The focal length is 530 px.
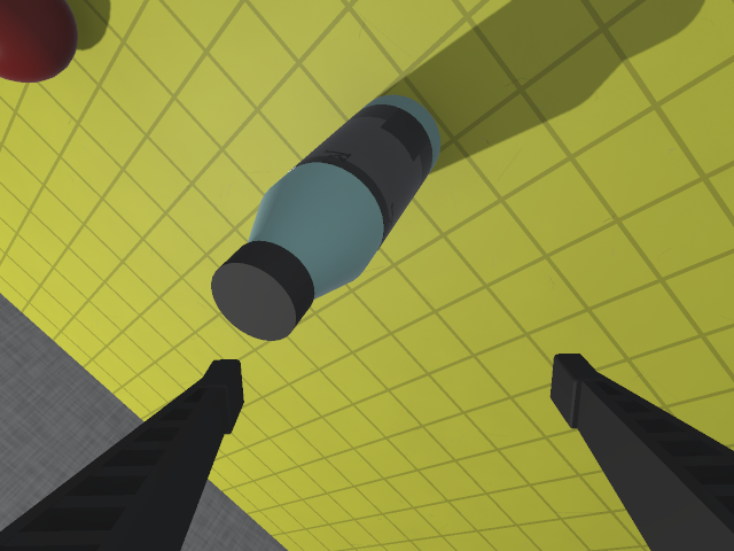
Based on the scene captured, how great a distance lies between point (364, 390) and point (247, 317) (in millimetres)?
234

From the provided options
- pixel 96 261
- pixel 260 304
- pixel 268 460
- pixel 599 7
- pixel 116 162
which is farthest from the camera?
pixel 268 460

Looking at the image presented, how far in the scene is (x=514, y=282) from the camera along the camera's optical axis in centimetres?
29.2

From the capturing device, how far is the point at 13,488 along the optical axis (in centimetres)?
61.5

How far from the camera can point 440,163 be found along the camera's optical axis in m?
0.27

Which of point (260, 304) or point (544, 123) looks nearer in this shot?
point (260, 304)

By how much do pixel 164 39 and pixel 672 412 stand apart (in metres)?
0.35

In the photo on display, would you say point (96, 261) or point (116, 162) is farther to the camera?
point (96, 261)

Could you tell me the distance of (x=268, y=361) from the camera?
413mm

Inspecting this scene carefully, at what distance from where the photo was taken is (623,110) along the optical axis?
22.5 centimetres

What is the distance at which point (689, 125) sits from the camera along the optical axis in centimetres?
21.9

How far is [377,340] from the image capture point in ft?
1.17

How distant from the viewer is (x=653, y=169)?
0.23 metres

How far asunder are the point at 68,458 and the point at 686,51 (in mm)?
744

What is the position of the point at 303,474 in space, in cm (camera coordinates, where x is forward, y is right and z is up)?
(49.0, -5.8, -18.3)

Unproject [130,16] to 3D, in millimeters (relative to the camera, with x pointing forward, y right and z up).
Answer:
(287, -127, 139)

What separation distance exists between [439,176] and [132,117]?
19.3 cm
